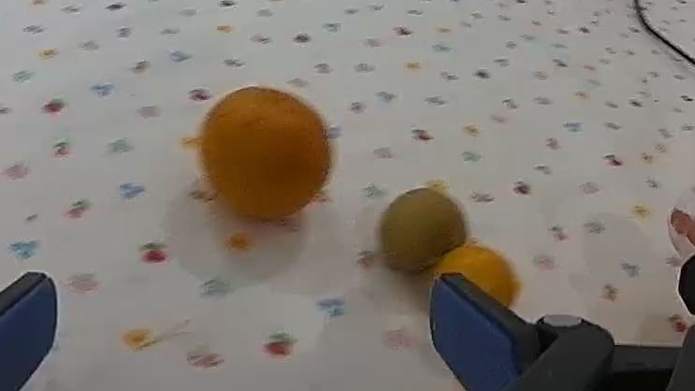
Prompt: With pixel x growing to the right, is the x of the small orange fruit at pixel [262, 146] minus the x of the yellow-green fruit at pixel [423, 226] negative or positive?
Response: negative

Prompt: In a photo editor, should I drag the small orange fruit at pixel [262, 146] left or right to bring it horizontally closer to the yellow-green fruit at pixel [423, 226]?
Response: right

